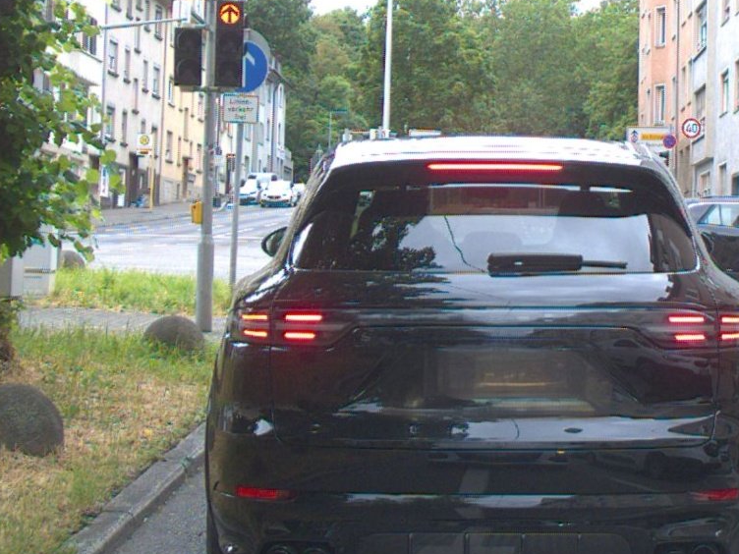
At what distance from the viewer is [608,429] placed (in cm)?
493

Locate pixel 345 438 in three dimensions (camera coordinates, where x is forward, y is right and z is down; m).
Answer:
(5.01, -0.07, 0.48)

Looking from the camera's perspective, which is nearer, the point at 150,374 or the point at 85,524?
the point at 85,524

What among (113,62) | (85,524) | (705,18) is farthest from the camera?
(113,62)

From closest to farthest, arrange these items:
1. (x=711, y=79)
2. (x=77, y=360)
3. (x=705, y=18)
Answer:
1. (x=77, y=360)
2. (x=711, y=79)
3. (x=705, y=18)

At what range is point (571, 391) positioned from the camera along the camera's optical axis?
4892mm

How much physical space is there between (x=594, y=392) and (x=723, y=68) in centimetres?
4457

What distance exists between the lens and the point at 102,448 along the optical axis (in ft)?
27.5

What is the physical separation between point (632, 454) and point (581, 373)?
0.29 metres

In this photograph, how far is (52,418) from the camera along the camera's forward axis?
7.99m

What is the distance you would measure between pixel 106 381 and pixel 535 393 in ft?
19.4

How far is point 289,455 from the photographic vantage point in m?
4.98

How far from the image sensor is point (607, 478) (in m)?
4.81

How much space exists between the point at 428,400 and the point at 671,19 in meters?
60.1

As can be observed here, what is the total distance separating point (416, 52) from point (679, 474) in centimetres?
5672

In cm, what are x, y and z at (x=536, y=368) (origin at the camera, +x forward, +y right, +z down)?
(484, 51, 27)

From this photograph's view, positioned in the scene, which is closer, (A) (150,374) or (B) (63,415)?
(B) (63,415)

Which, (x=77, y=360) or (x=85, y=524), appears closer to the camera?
(x=85, y=524)

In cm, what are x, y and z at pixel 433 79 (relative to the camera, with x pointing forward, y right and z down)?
(6469, 264, -774)

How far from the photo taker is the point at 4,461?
776cm

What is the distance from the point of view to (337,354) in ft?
16.3

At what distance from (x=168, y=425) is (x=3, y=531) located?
3192 mm

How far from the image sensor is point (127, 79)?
256ft
